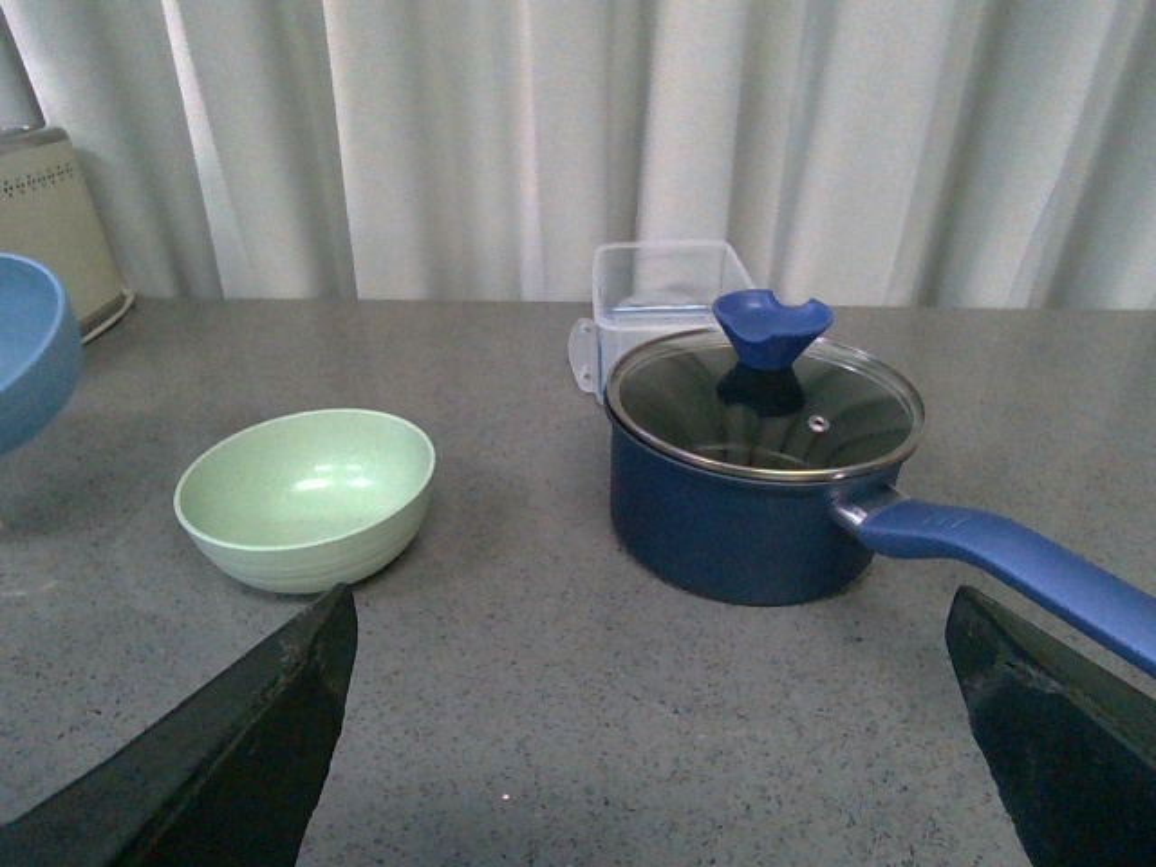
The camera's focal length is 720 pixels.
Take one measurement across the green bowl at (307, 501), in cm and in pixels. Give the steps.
Physical size ≈ 12.4 cm
Opposite edges: (189, 536), (432, 466)
Apparent size = √((432 − 189)² + (536 − 466)²) = 253 px
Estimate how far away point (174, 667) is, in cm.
33.8
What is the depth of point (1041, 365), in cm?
63.0
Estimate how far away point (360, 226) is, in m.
0.737
